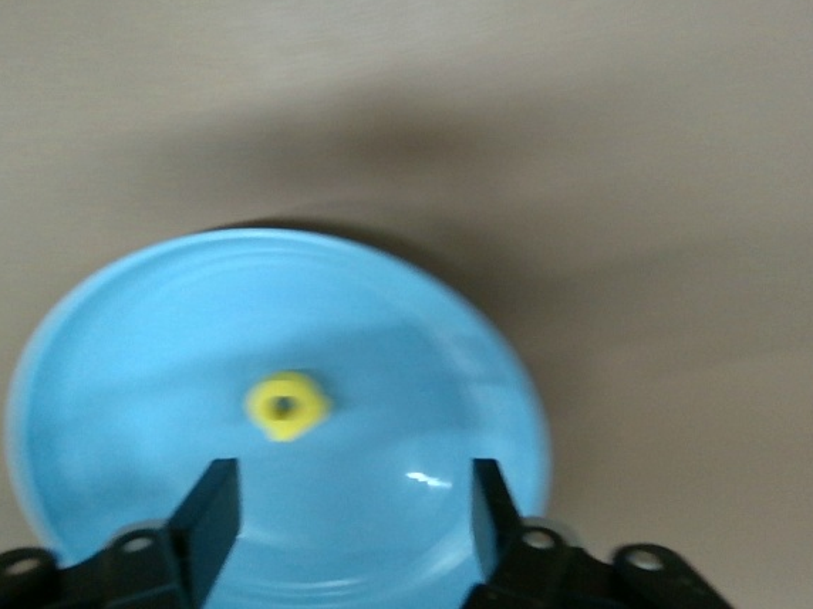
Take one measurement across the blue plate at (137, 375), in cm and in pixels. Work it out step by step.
Real size ≈ 19.2 cm
Edges: (9, 418), (543, 418)
Size in the image = 543 − 9 = 534 px
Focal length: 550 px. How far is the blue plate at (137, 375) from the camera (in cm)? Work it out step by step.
Depth = focal length × real size / size in the image = 550 × 19.2 / 534 = 19.8 cm
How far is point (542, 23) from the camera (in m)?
0.174
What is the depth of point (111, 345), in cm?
20.1
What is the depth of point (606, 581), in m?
0.105
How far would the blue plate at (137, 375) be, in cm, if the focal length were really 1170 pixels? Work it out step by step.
Depth = focal length × real size / size in the image = 1170 × 19.2 / 534 = 42.1 cm
